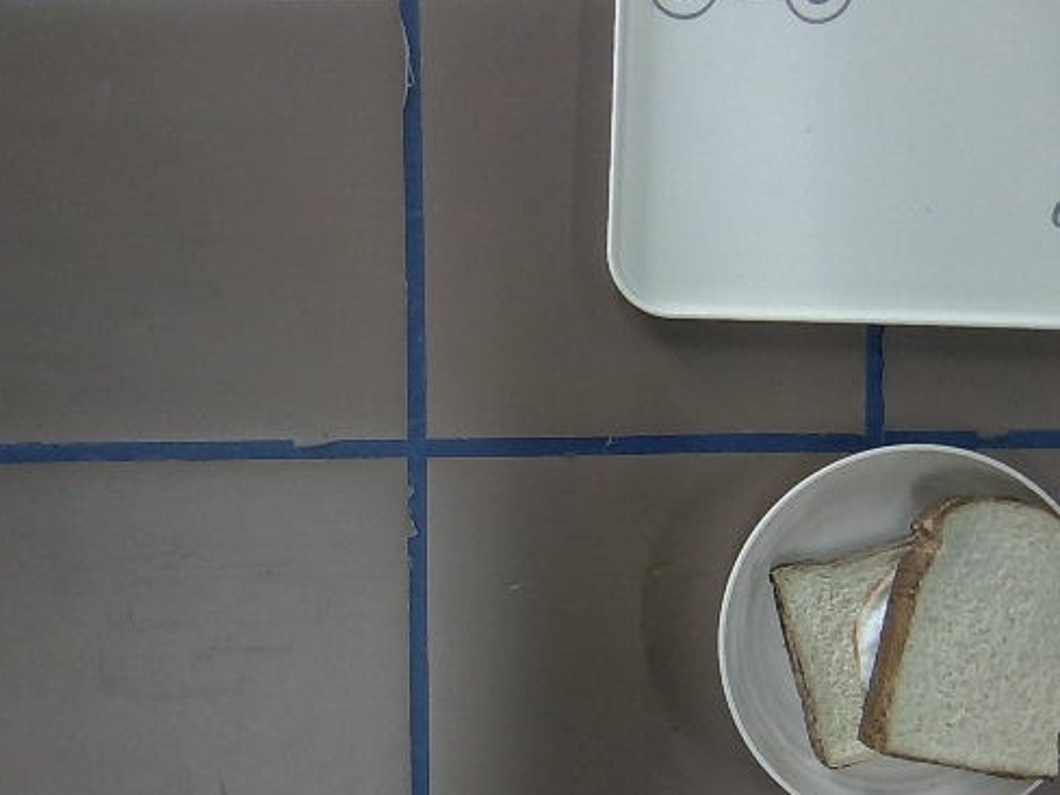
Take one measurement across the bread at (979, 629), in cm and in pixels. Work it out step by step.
Actual size: about 13.1 cm
Edge pixels: (955, 764), (1004, 498)
Size in the image = sqrt((1004 - 955)^2 + (764 - 498)^2) = 270 px
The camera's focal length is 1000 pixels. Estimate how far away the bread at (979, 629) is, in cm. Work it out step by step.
Distance = focal length * actual size / size in the image = 1000 * 13.1 / 270 = 48.5 cm
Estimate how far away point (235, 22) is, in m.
0.513
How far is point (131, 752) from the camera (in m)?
0.532
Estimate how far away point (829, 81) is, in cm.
51.3
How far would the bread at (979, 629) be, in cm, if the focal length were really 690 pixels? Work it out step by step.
Distance = focal length * actual size / size in the image = 690 * 13.1 / 270 = 33.5 cm
